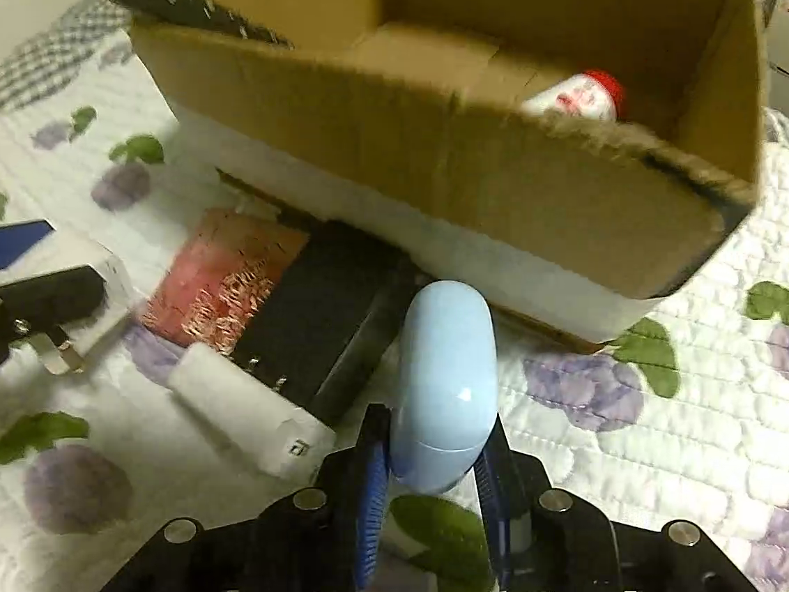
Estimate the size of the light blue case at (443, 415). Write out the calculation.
True size ≈ 5.3 cm
Opposite edges: (435, 493), (459, 282)
Apparent size = √((459 - 435)² + (493 - 282)²) = 212 px
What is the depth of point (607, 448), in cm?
13.6
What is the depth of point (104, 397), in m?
0.145
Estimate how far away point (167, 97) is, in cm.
13.9
